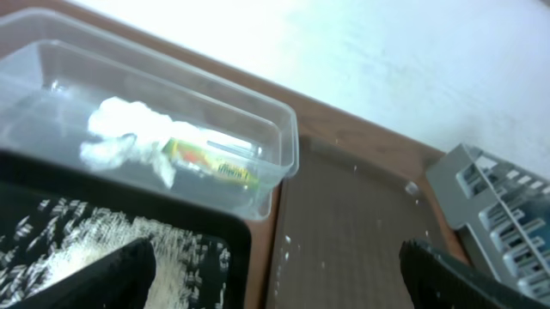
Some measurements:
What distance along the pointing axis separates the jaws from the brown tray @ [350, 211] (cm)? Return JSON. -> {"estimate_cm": 28.3}
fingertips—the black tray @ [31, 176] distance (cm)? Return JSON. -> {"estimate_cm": 28.6}
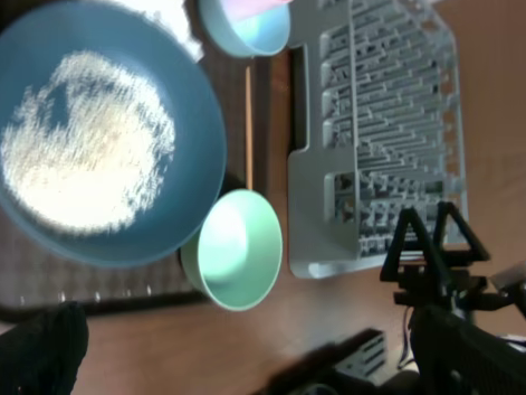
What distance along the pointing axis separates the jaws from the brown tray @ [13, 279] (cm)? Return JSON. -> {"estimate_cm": 13.4}
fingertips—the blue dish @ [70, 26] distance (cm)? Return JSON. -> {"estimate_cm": 27.8}
